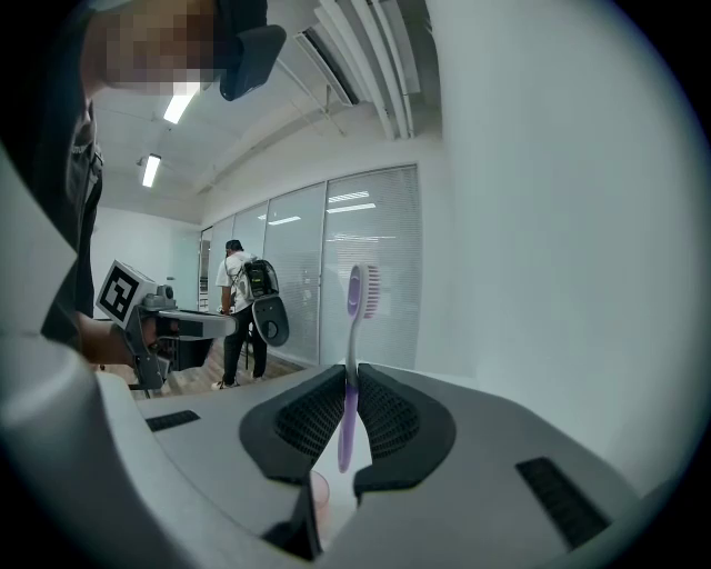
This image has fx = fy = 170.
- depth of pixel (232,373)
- Approx. 1.28 metres.
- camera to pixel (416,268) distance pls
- Approx. 1.49 metres.
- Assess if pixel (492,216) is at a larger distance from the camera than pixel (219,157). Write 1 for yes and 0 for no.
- 0
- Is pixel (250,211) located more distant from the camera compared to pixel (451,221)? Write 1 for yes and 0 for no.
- 1
